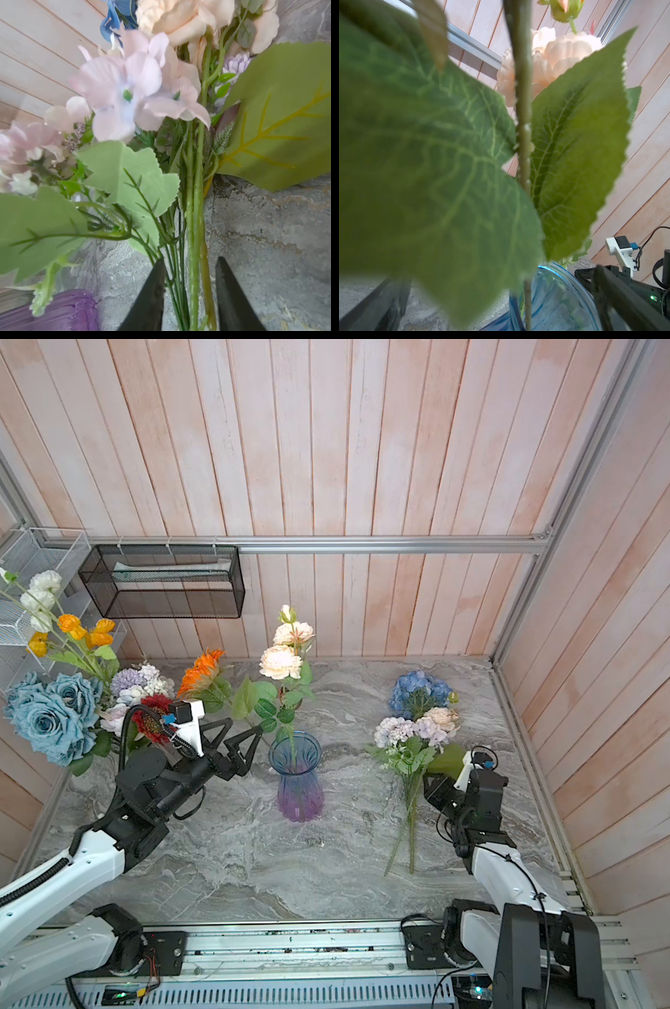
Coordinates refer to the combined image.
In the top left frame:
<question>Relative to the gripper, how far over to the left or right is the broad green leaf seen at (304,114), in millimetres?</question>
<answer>Right: 77 millimetres</answer>
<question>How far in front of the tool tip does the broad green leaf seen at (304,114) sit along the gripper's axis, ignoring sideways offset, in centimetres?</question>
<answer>Roughly 5.8 centimetres</answer>
